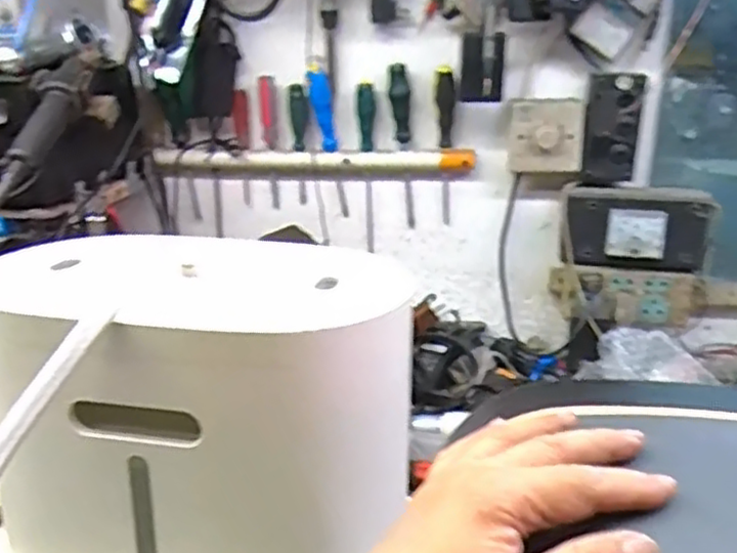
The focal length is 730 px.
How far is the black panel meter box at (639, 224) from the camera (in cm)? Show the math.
Endpoints: (561, 222), (712, 231)
Real size ≈ 19.1 cm
Apparent size = sqrt((712 - 561)^2 + (231 - 222)^2) = 151 px
Depth = focal length * real size / apparent size = 730 * 19.1 / 151 = 92.3 cm
